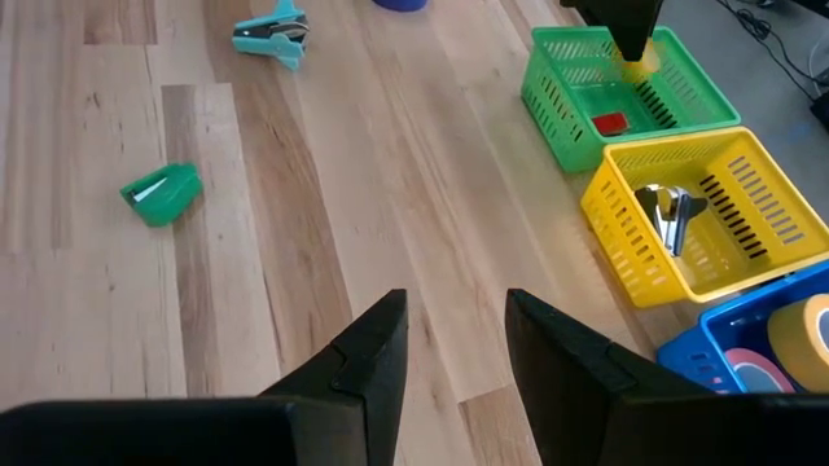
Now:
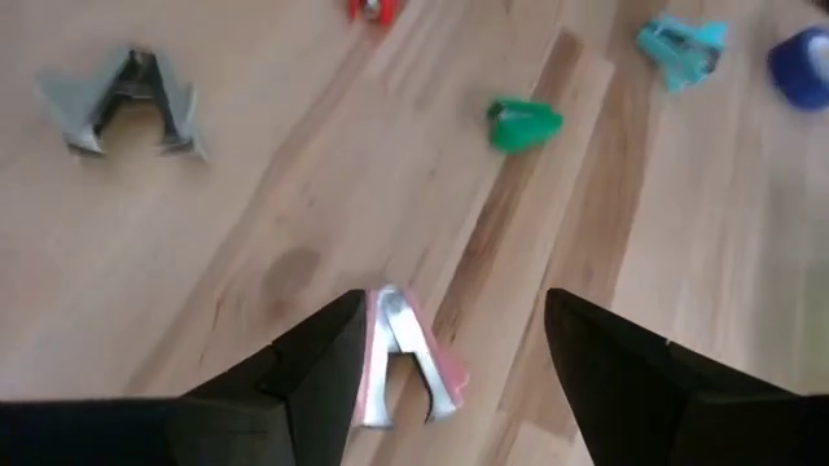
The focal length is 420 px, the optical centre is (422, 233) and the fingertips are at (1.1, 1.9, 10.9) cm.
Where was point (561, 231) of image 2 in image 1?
[260, 243]
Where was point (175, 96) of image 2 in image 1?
out of view
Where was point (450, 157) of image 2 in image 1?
[119, 262]
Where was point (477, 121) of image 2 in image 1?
[127, 214]
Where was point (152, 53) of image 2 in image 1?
out of view
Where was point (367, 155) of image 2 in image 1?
[34, 319]
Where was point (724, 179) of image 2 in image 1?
[380, 103]
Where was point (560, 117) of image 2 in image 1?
[191, 163]
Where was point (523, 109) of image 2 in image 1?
[155, 180]
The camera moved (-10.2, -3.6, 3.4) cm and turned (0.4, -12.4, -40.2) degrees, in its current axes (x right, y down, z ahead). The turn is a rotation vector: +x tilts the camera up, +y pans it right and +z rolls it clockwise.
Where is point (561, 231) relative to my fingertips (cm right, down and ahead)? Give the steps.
Same point in image 1: (260, 243)
Lens distortion: small
Without the rotation = (260, 243) rotated by (-0.4, 12.4, 40.2) degrees = (380, 174)
Disparity in x = 380 - 561 = -181 px
Pixels from centre = 380 - 422 = -42 px
Depth = (focal length · move right - pixels from centre · move ahead) / disparity = (420 · (-10.2) - (-42) · 3.4) / (-181) = (-4284 - (-142.8)) / (-181) = -4141.2 / (-181) = 22.9 cm
Right of the camera = (x - centre x) · depth / focal length = (561 - 422) · 22.9 / 420 = 7.6 cm
Down from the camera = (y - centre y) · depth / focal length = (231 - 233) · 22.9 / 420 = -0.1 cm
Offset = (right, down, depth) - fingertips = (7.6, -0.1, 22.9) - (1.1, 1.9, 10.9) = (6.5, -2.0, 12.0) cm
Between the fingers? no
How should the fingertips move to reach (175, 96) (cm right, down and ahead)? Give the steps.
Same point in image 1: out of view, so can't triangulate
Depth by eye ≈ 16.2 cm
Right of the camera ≈ -9.7 cm
Down from the camera ≈ -5.3 cm
Offset = (right, down, depth) - fingertips = (-9.7, -5.3, 16.2) - (1.1, 1.9, 10.9) = (-10.8, -7.2, 5.3) cm
Between the fingers? no
